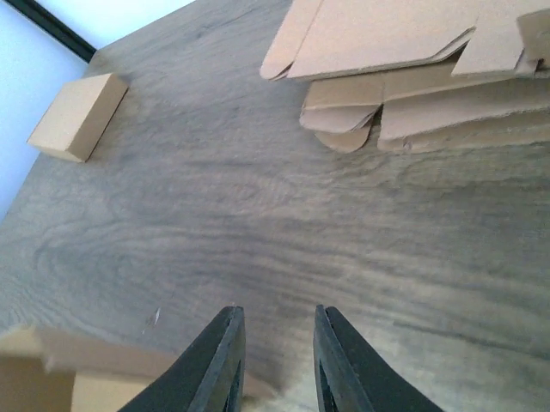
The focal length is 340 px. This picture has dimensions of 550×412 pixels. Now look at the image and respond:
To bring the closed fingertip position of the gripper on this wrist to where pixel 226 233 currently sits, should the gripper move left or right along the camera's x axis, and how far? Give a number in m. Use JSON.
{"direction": "left", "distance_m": 0.039}

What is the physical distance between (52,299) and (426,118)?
41.9 centimetres

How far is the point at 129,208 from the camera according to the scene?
366mm

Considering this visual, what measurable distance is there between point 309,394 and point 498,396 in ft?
0.290

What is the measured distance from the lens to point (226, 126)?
0.328m

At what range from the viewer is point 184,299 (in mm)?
263

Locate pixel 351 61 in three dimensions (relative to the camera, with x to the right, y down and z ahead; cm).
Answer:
(5.1, -9.4, 21.7)

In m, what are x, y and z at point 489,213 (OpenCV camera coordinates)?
(0.109, 0.004, 0.168)

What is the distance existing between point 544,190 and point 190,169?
27.5 centimetres

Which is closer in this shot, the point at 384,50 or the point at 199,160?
the point at 384,50

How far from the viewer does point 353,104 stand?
233 millimetres

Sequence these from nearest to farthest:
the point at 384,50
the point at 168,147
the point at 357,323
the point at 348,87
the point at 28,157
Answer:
the point at 357,323
the point at 384,50
the point at 348,87
the point at 168,147
the point at 28,157

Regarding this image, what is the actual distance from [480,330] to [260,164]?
18.8cm

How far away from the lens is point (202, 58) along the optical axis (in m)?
0.417

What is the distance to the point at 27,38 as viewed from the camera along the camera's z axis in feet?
2.205

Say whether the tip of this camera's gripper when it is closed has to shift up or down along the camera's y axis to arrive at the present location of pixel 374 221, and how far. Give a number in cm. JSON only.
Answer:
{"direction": "up", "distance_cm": 2.5}

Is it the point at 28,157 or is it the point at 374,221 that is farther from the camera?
the point at 28,157

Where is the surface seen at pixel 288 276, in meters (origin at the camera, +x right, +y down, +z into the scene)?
(0.010, 0.046, 0.220)

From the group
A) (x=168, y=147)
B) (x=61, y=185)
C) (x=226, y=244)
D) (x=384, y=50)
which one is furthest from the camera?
(x=61, y=185)

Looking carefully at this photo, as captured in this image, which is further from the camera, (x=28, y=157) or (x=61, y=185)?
(x=28, y=157)

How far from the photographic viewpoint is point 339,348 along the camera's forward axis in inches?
2.74

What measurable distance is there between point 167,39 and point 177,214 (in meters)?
0.338

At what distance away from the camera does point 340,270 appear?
201 millimetres

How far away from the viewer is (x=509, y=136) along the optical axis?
17.5 centimetres

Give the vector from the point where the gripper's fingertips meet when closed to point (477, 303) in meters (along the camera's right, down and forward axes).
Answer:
(0.094, 0.011, 0.061)

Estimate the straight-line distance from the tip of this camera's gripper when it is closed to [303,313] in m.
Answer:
0.113

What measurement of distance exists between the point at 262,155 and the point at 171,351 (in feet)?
0.552
